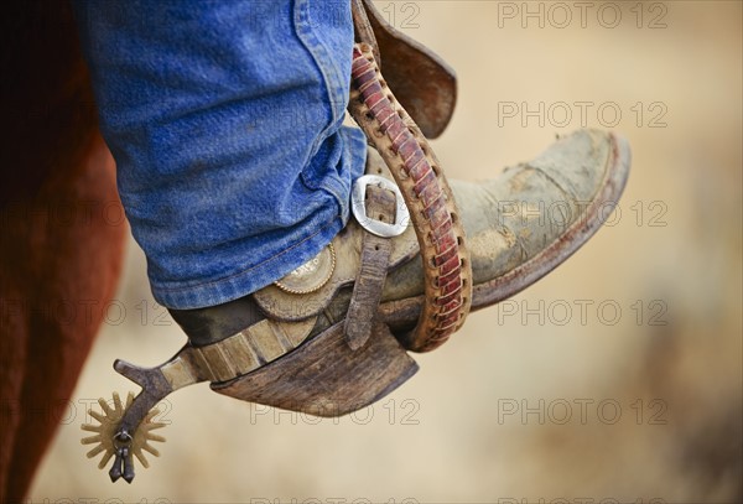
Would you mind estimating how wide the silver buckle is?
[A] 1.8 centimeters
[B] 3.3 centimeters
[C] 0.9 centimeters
[B] 3.3 centimeters
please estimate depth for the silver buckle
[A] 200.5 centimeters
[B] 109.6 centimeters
[B] 109.6 centimeters
